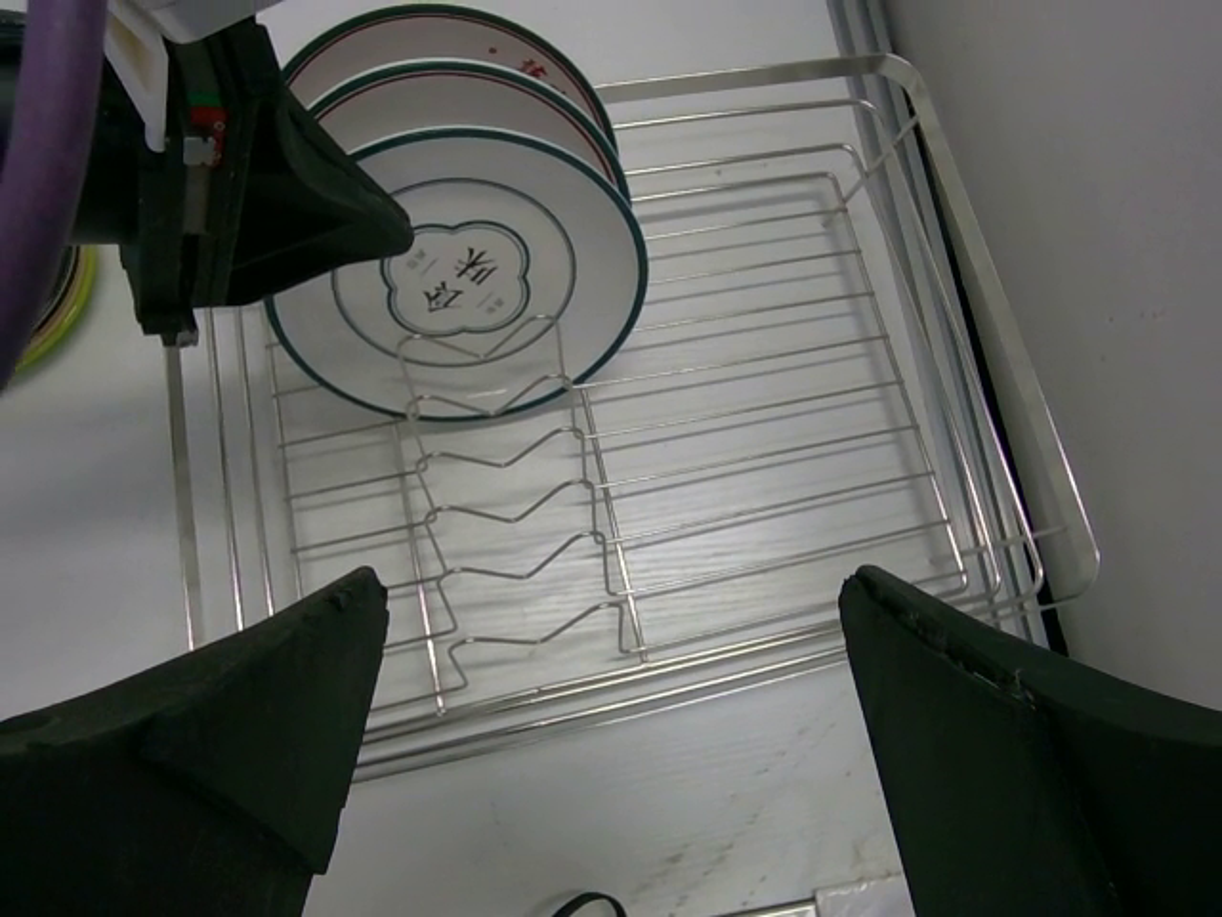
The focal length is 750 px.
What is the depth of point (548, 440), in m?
0.442
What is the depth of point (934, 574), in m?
0.447
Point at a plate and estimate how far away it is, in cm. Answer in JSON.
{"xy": [520, 281], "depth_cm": 37.3}
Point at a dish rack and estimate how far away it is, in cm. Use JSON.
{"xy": [631, 549], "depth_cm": 43.2}
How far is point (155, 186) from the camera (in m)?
0.186
